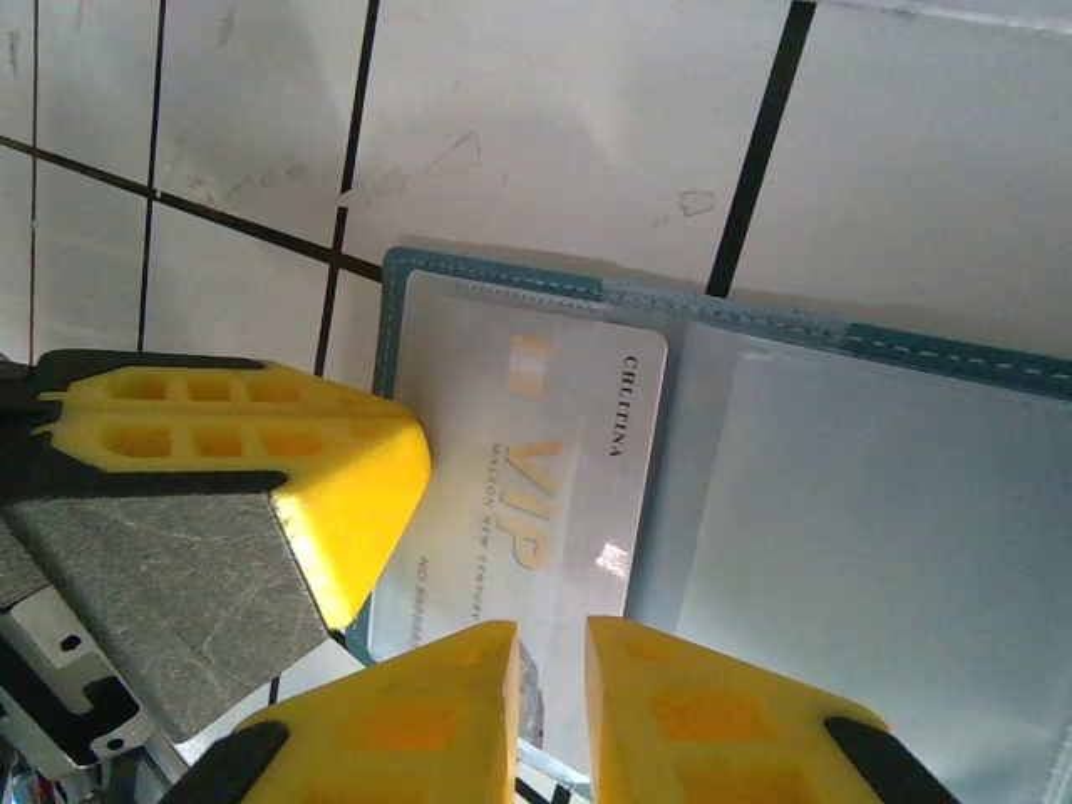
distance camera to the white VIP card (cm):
13
